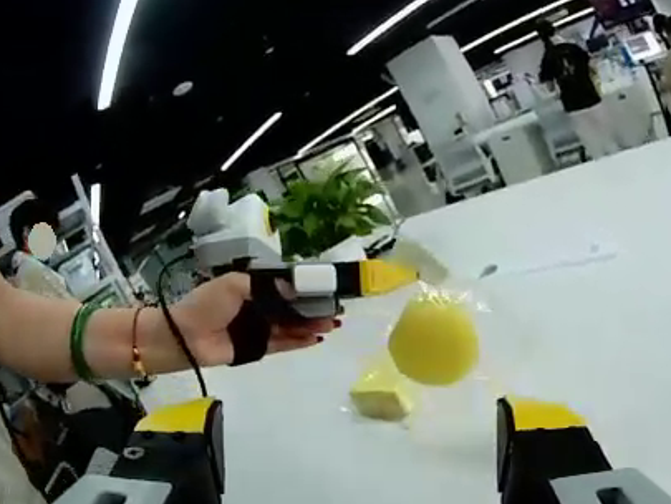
1. please estimate depth for the spot at <423, 461>
Report lengths in cm. Just the number.
30.9
2. Using depth, how far is the spot at <221, 249> from the spot at <143, 463>, in cm? Just the number.
21.9
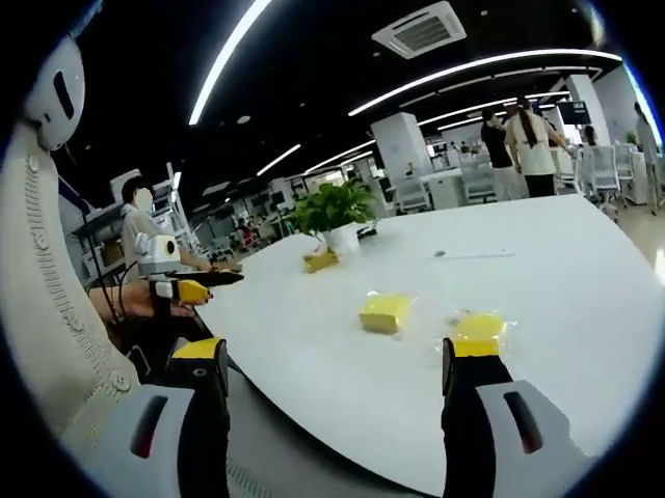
3. please estimate depth for the spot at <447, 98>
Report lengths in cm. Just the number.
437.7
4. Using depth, how far is the spot at <421, 374> from the spot at <480, 352>, in cm? Just the number.
25.9
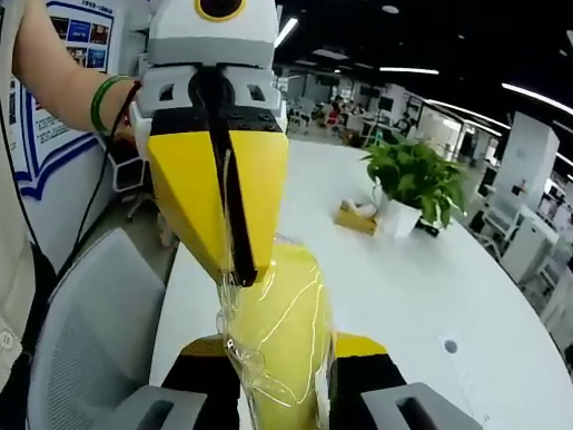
5. please estimate depth for the spot at <135, 183>
Report lengths in cm. Just the number.
171.1
6. Using depth, how far is the spot at <152, 84> from the spot at <155, 276>, in cm? Just the number.
42.2
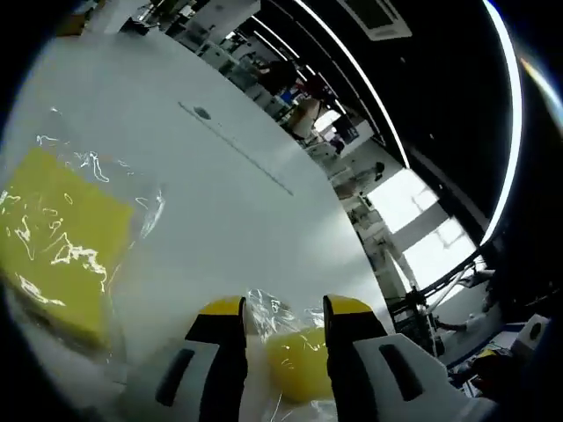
7. please estimate depth for the spot at <369, 129>
Report lengths in cm. Just the number.
575.4
8. Using depth, how far is the spot at <311, 288> from the spot at <378, 235>, in cm? Just the number.
504.2
